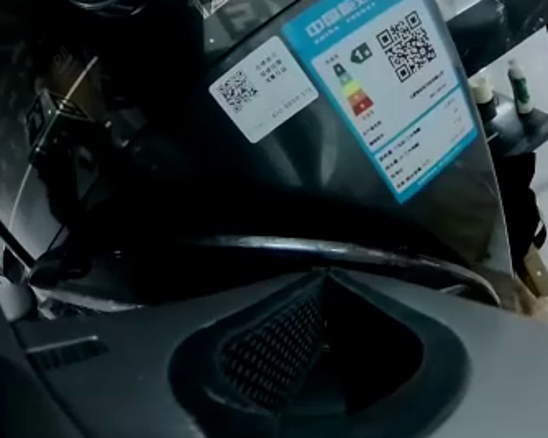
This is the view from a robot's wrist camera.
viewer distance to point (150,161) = 5.3 inches
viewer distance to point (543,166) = 27.5 inches
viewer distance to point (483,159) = 4.8 inches
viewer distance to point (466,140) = 4.4 inches
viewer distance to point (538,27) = 10.3 inches
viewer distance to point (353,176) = 5.1 inches
